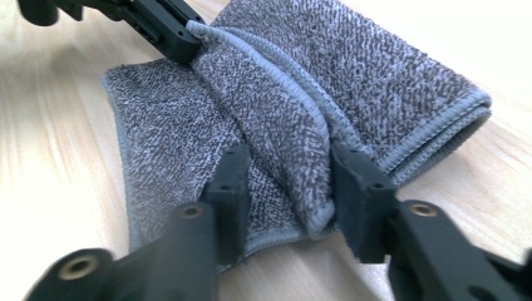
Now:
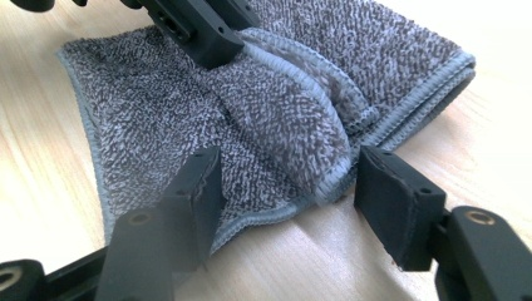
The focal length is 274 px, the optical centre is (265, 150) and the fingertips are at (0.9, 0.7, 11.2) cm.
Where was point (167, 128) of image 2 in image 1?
[191, 152]
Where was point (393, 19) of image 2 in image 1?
[404, 53]
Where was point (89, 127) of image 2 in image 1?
[123, 146]
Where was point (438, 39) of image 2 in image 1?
[448, 77]
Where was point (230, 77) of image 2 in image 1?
[249, 102]
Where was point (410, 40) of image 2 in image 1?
[418, 77]
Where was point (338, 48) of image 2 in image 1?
[347, 80]
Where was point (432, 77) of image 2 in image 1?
[435, 118]
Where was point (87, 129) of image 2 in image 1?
[121, 148]
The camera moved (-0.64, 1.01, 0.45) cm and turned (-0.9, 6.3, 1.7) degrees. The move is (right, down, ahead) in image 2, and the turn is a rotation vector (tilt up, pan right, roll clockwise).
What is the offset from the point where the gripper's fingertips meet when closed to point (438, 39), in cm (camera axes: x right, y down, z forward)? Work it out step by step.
In image 1: (448, 77)
Lens distortion: small
Without the rotation = (448, 77) rotated by (0.9, -6.3, -1.7) degrees = (406, 72)
Shift in y = 72 - 39 = 33 px
Pixels from centre = 72 - 150 = -78 px
Depth = (focal length * move down - pixels from centre * move ahead) / shift = (274 * 1.01 - (-78) * 0.45) / 33 = (276.74 - (-35.1)) / 33 = 311.84 / 33 = 9.4 cm
Right of the camera = (x - centre x) * depth / focal length = (438 - 265) * 9.4 / 274 = 5.9 cm
Down from the camera = (y - centre y) * depth / focal length = (39 - 150) * 9.4 / 274 = -3.8 cm
From the fingertips = (right, down, depth) - fingertips = (5.9, -3.8, 9.4) - (0.9, 0.7, 11.2) = (5.0, -4.5, -1.8) cm
Between the fingers? no
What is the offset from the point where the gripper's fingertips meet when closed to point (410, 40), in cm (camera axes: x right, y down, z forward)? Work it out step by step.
In image 1: (418, 77)
Lens distortion: small
Without the rotation = (418, 77) rotated by (0.9, -6.3, -1.7) degrees = (379, 72)
Shift in y = 72 - 40 = 32 px
Pixels from centre = 72 - 150 = -78 px
Depth = (focal length * move down - pixels from centre * move ahead) / shift = (274 * 1.01 - (-78) * 0.45) / 32 = (276.74 - (-35.1)) / 32 = 311.84 / 32 = 9.7 cm
Right of the camera = (x - centre x) * depth / focal length = (410 - 265) * 9.7 / 274 = 5.1 cm
Down from the camera = (y - centre y) * depth / focal length = (40 - 150) * 9.7 / 274 = -3.9 cm
From the fingertips = (right, down, depth) - fingertips = (5.1, -3.9, 9.7) - (0.9, 0.7, 11.2) = (4.2, -4.6, -1.5) cm
Between the fingers? no
